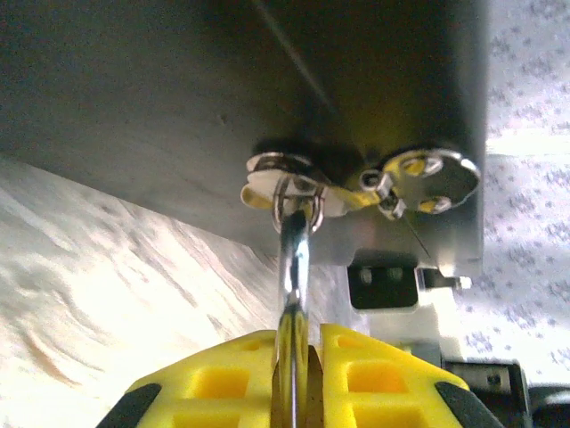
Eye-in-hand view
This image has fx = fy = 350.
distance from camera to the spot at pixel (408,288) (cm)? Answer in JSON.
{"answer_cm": 18.8}

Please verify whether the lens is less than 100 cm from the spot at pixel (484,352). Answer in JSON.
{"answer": true}

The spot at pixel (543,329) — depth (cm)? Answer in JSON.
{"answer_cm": 60.6}

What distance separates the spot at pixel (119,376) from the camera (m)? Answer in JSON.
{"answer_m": 0.109}

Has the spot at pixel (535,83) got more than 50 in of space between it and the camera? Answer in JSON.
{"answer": false}

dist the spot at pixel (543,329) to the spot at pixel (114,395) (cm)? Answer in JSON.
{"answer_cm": 72.1}

